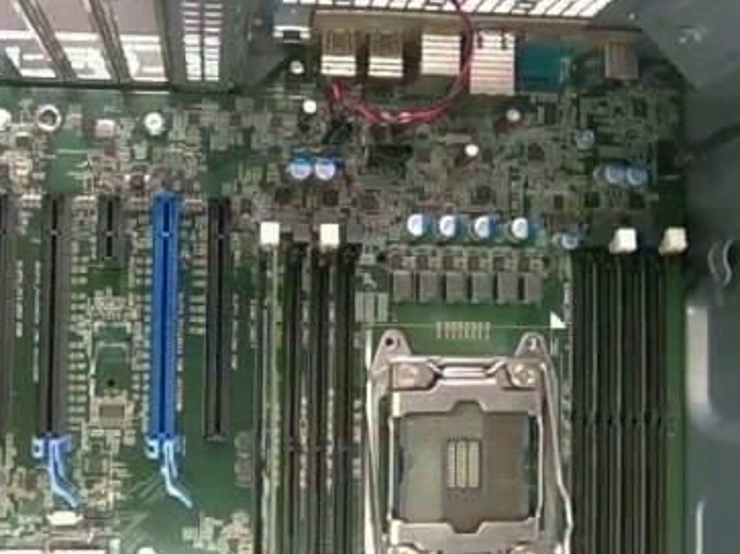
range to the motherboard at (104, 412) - 0.30m
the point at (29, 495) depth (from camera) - 0.29m
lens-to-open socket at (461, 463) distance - 0.32m
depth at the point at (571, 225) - 0.34m
